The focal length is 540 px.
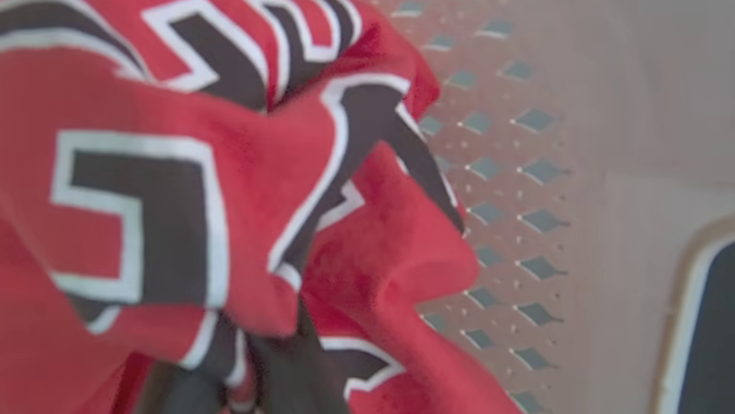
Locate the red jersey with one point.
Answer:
(102,199)

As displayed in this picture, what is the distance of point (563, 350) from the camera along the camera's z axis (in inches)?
5.59

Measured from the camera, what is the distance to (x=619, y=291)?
5.16 inches

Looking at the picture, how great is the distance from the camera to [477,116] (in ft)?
0.464

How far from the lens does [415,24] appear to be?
0.420 feet

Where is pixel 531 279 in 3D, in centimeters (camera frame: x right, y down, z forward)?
(4.1, 1.8, 14.4)

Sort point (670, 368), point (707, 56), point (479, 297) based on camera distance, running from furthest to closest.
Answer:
1. point (479, 297)
2. point (670, 368)
3. point (707, 56)

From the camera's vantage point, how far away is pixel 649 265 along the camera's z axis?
0.126 m

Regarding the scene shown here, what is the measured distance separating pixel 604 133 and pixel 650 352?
49 mm

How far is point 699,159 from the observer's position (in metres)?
0.115

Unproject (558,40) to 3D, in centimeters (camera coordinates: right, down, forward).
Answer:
(3.8, -3.4, 11.7)

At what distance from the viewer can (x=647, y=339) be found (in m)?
0.129

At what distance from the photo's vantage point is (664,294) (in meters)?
0.125

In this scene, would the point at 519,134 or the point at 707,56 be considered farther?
the point at 519,134

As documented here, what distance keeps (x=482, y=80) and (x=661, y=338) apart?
2.71 inches

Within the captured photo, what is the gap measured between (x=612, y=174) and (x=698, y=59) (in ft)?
0.093

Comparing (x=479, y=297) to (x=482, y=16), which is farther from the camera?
(x=479, y=297)

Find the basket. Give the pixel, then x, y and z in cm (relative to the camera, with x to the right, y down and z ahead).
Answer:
[647, 59], at (5.2, -2.8, 11.1)

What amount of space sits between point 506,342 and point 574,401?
0.068 feet
